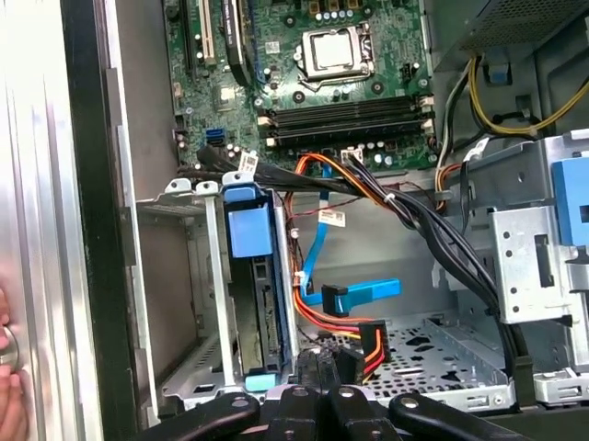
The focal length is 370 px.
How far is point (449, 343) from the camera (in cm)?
28.0
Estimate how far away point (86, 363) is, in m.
0.365
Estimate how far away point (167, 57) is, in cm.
35.3
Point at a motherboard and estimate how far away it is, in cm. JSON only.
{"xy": [282, 80], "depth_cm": 34.6}
